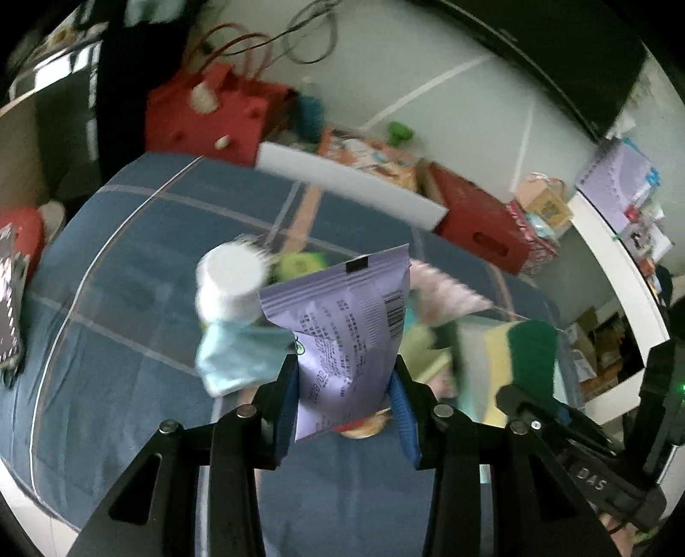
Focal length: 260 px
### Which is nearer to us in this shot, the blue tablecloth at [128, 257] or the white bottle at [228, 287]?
white bottle

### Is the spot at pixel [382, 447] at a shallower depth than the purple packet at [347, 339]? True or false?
false

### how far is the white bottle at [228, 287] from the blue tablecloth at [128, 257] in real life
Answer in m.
0.19

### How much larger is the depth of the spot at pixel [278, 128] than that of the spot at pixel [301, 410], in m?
0.38

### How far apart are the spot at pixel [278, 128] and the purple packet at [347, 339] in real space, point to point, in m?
0.58

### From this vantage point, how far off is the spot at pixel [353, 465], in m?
0.21

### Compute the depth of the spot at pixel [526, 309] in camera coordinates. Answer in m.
0.50

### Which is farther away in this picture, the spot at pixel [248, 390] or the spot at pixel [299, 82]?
spot at pixel [299, 82]

